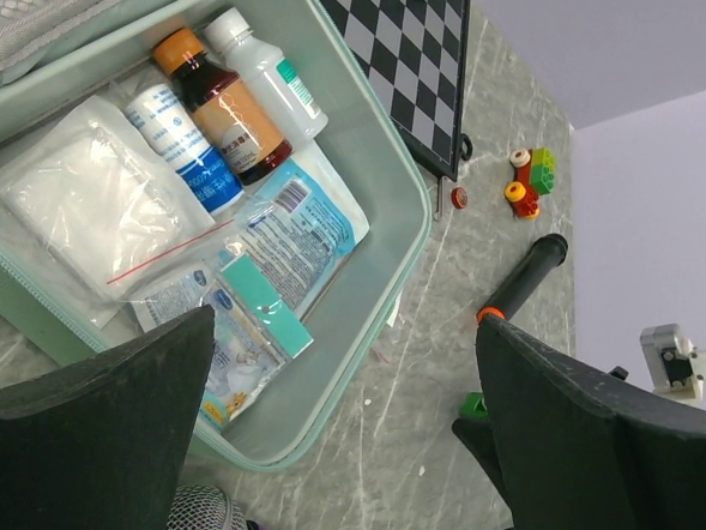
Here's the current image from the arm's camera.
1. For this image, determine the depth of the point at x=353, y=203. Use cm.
It's roughly 40.6 cm from the lens.
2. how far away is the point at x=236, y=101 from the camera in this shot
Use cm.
It's 30.4 cm away.
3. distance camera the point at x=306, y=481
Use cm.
Depth: 36.6 cm.
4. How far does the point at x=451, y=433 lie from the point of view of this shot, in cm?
I'd say 50.7 cm.
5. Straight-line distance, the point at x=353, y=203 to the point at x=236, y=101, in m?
They're about 0.137 m apart.
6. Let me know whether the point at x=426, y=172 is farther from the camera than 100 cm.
No.
